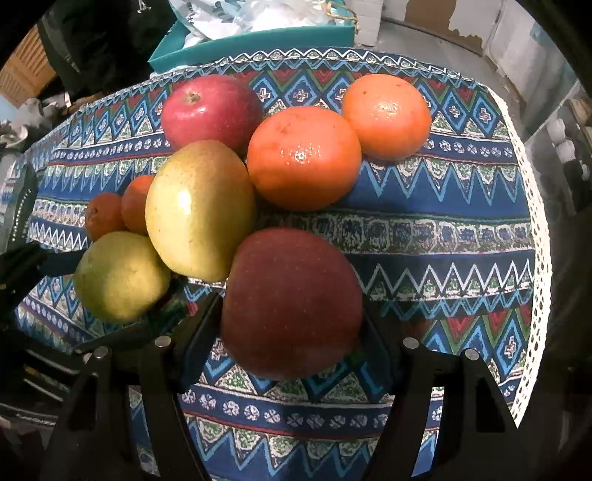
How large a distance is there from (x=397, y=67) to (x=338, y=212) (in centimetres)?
16.1

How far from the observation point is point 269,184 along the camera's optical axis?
116 millimetres

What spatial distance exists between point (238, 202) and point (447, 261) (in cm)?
13.4

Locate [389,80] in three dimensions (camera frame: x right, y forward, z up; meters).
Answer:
(0.065, 0.108, 0.100)

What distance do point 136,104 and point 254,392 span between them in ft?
1.00

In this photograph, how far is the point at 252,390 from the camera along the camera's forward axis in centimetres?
12.3

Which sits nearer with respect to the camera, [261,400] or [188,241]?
[188,241]

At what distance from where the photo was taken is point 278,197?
12.0cm

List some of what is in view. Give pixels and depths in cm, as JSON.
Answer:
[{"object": "darker red apple", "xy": [292, 303], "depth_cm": 7.5}]

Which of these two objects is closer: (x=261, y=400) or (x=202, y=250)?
(x=202, y=250)

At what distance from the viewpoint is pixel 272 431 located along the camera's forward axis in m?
0.11

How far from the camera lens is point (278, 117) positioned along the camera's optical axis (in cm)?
11.4

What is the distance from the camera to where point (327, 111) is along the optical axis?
0.11 m

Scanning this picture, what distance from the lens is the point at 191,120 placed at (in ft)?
0.40

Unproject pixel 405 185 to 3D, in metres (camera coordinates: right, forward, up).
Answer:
(0.085, 0.145, 0.038)

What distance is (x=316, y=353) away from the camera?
78mm

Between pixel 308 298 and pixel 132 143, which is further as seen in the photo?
pixel 132 143

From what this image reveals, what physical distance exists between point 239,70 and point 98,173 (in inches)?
7.44
